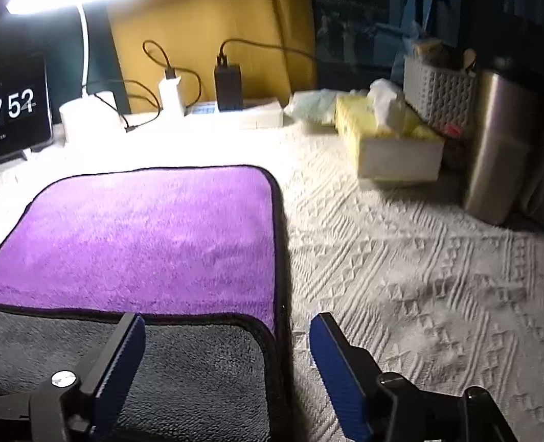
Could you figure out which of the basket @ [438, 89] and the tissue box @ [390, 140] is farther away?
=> The basket
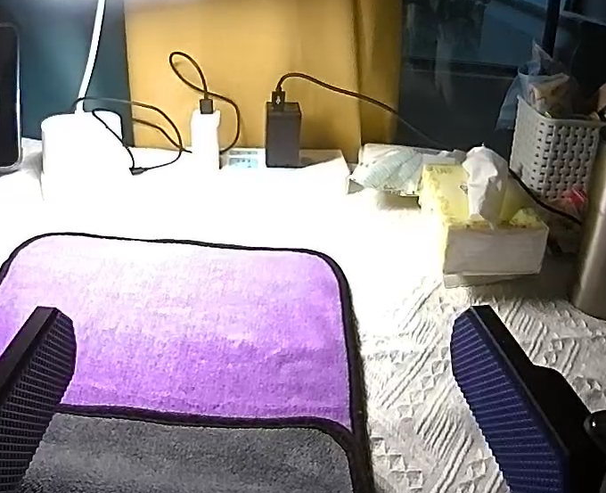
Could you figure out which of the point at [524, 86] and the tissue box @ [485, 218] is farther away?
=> The point at [524, 86]
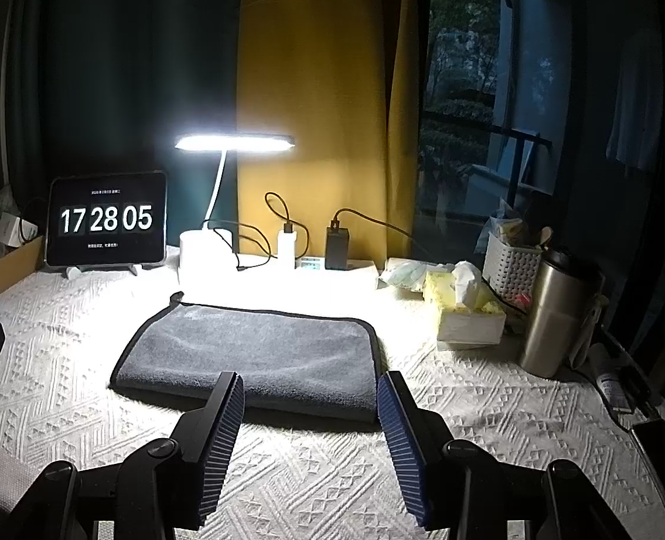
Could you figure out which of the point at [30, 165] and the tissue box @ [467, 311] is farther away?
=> The point at [30, 165]
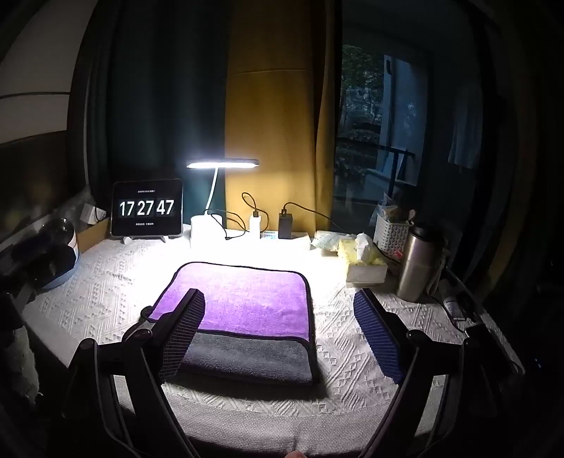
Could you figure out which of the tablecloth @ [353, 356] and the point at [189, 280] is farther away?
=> The point at [189, 280]
